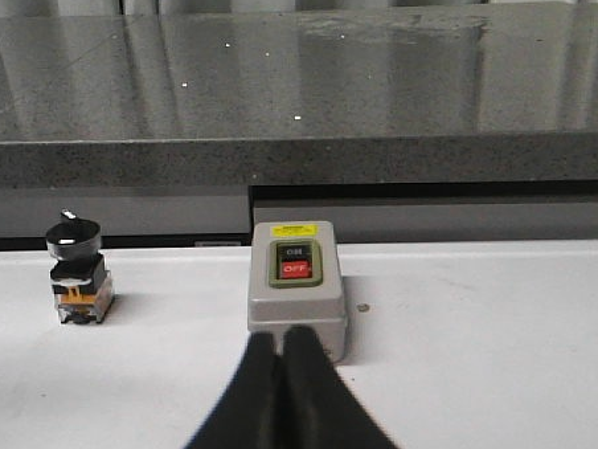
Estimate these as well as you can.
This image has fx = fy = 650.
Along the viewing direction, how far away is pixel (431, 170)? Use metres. About 0.497 metres.
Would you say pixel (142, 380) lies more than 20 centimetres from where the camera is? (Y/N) Y.
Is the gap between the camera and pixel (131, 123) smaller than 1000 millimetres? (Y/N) Y.
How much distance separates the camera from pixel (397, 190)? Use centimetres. About 52.5 centimetres.
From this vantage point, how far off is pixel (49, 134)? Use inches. About 20.0 inches.
